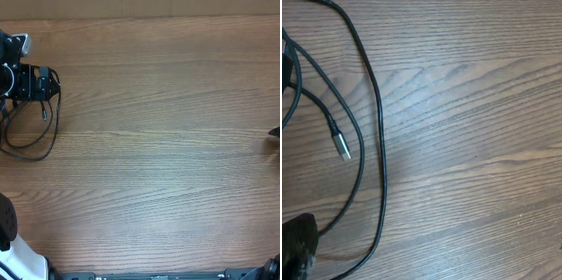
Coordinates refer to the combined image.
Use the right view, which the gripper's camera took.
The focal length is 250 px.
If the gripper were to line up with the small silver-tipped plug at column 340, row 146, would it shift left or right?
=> It's left for the small silver-tipped plug at column 340, row 146.
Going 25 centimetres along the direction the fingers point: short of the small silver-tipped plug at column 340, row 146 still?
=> Nope
